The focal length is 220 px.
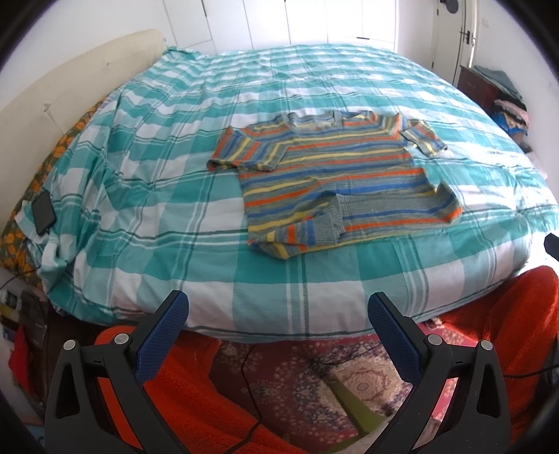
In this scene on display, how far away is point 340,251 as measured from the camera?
12.06 inches

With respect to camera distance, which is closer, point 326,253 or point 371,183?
point 326,253

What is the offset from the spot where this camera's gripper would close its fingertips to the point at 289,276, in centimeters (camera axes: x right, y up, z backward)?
(1.7, -2.7, -16.1)

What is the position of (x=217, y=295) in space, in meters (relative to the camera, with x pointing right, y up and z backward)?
(-0.081, -0.087, -0.280)

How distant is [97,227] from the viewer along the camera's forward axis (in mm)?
354

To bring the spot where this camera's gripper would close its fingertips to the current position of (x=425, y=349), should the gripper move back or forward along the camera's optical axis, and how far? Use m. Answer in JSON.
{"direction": "back", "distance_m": 0.072}

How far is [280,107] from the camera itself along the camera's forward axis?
58.6 cm

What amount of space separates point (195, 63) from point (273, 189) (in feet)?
4.542

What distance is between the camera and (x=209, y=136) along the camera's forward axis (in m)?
0.532

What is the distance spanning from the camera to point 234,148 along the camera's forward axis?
477 mm

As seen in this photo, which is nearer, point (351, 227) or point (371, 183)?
point (351, 227)

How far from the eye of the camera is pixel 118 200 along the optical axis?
0.436 metres

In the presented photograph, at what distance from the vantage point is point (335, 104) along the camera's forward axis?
561 millimetres

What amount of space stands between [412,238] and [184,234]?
38.1 cm

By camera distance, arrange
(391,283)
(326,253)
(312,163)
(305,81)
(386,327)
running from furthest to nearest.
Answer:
(305,81) → (312,163) → (326,253) → (391,283) → (386,327)

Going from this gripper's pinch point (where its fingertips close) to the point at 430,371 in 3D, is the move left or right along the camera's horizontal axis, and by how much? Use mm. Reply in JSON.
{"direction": "right", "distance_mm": 51}

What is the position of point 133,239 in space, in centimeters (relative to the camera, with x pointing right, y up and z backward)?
(-29.2, -1.6, -36.9)

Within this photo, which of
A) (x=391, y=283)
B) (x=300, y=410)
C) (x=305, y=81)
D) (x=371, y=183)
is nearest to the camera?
(x=391, y=283)

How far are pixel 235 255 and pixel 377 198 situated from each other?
0.258 m

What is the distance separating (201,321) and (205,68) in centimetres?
143.2

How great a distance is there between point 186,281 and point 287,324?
0.521ft

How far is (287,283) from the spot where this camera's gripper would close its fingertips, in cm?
15.9

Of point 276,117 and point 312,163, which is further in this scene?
point 276,117

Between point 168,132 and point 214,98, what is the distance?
0.242 meters

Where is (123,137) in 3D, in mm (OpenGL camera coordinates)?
(-459, 283, -480)

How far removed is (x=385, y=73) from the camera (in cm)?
71.8

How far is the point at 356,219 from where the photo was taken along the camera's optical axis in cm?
32.7
